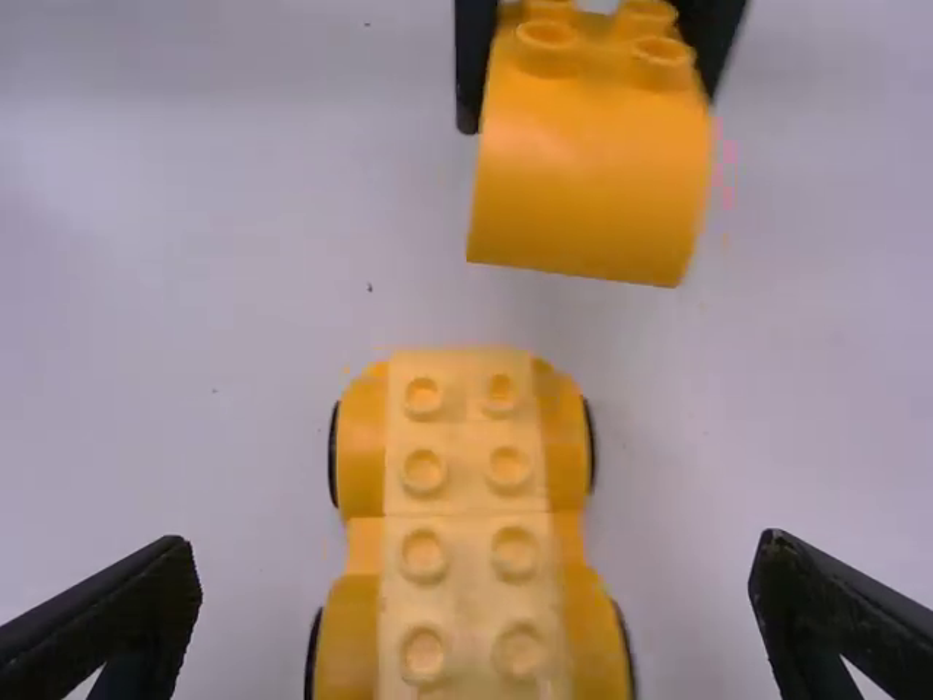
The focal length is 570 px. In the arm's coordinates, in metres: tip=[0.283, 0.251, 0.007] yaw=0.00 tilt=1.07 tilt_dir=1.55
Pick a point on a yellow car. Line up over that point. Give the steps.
Yellow car: pixel (467, 511)
Going straight down, the gripper lands at: (471, 576)
Offset right in the image ≈ -0.001 m
Offset up in the image ≈ 0.012 m
Image right, in the arm's axes = (cos(yaw), sin(yaw)) = (cos(0.00), sin(0.00)) = (1.000, 0.000)
Image up, in the arm's axes = (-sin(yaw), cos(yaw)) = (0.000, 1.000)
Move = offset right × image right + offset up × image up = -0.001 × (1.000, 0.000) + 0.012 × (0.000, 1.000) = (-0.001, 0.012) m
Target = tip + move = (0.283, 0.251) + (-0.001, 0.012) = (0.282, 0.263) m
Distance to move = √((-0.001)² + 0.012²) = 0.012 m
Lined up to begin with (within 0.02 m)? 0.012 < 0.02, so yes
